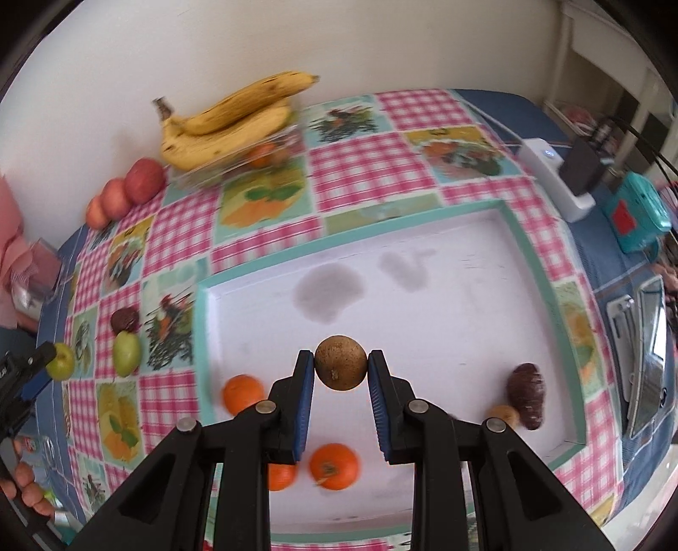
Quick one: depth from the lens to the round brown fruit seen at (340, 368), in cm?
about 11.4 cm
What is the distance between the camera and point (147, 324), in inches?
about 9.9 in
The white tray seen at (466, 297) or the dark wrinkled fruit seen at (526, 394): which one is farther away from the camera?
the white tray
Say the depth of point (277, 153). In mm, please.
about 272 mm
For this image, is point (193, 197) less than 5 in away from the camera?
no
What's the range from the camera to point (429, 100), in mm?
about 309 mm
